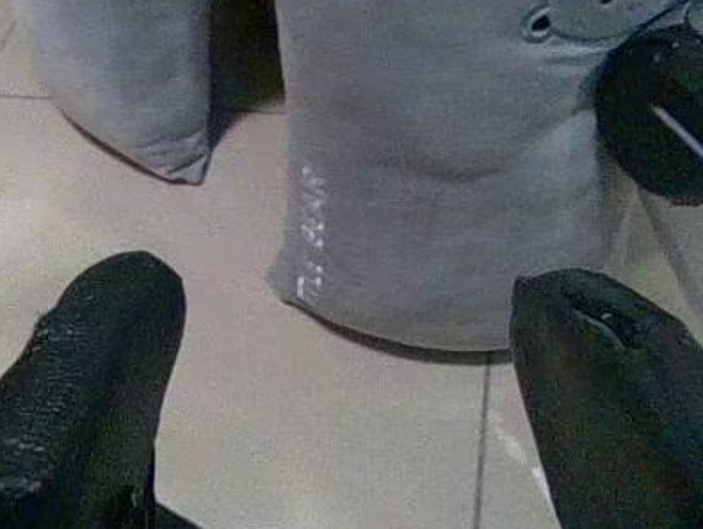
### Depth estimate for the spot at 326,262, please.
Roughly 555 mm.

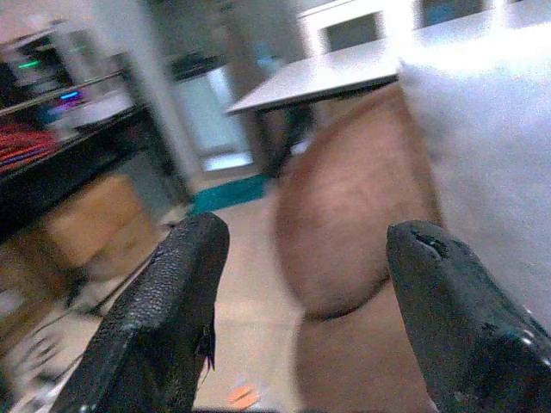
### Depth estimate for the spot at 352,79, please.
Roughly 871 mm.

